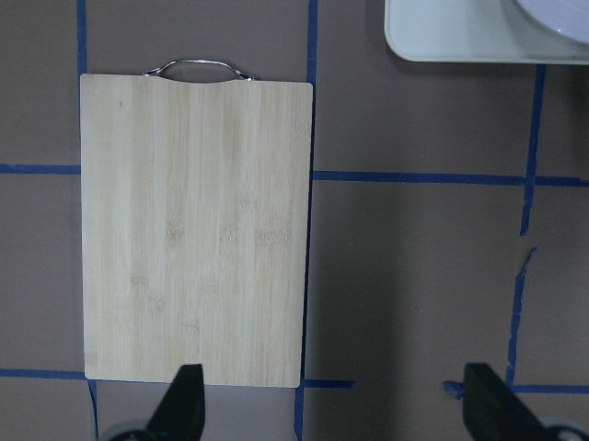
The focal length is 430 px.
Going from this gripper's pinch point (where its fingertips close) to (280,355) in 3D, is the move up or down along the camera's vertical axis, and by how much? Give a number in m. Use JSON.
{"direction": "down", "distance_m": 0.091}

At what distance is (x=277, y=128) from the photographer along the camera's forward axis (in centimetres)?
43.5

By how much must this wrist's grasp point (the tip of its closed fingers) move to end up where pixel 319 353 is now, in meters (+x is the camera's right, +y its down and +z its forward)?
(0.012, 0.092, 0.319)

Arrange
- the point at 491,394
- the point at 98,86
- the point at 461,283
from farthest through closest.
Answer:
the point at 461,283
the point at 98,86
the point at 491,394

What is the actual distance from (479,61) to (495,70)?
0.023m

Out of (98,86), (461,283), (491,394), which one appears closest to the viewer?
(491,394)

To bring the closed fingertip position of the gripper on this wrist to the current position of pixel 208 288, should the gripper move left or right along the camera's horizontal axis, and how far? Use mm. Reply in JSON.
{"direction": "left", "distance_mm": 108}

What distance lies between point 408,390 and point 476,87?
1.117 feet

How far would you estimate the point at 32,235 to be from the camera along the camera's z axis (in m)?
0.460

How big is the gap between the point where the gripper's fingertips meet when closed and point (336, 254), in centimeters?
30.7

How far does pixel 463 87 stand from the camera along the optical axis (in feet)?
1.448

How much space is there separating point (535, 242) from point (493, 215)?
0.055 m

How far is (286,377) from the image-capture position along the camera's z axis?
47.4 centimetres

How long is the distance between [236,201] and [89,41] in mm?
222

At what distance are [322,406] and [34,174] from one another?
1.336ft

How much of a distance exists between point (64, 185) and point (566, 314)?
1.863 feet

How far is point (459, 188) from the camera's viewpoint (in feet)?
1.492

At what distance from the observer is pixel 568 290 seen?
0.471 metres

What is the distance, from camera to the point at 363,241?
1.520 feet

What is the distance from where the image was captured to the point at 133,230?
0.444 metres

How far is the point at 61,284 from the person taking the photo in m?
0.467

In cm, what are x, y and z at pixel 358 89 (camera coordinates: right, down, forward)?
(6.2, -13.6, 44.3)

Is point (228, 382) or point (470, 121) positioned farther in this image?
point (228, 382)

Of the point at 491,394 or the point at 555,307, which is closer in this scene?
the point at 491,394

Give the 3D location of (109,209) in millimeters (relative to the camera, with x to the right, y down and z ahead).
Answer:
(-196, -11, 441)

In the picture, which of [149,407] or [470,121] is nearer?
[470,121]

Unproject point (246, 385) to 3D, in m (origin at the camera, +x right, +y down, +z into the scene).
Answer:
(-0.058, 0.185, 0.475)
